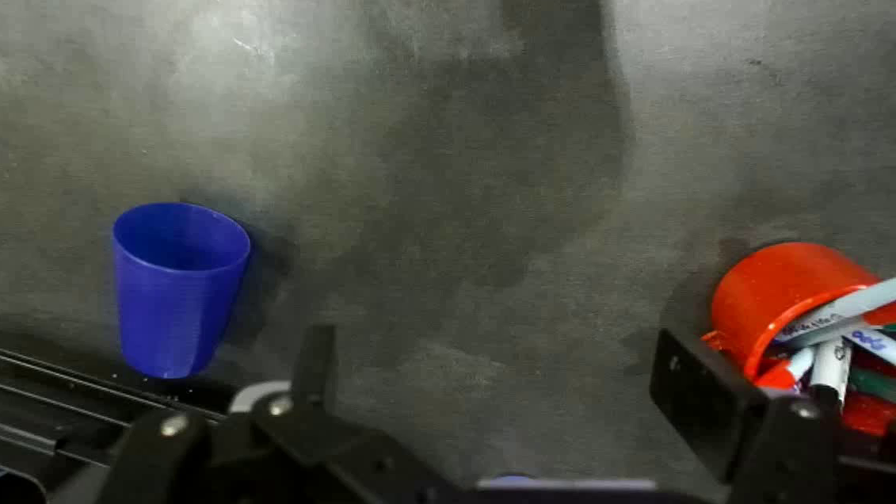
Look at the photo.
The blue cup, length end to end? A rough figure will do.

5 inches

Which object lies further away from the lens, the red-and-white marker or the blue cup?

the blue cup

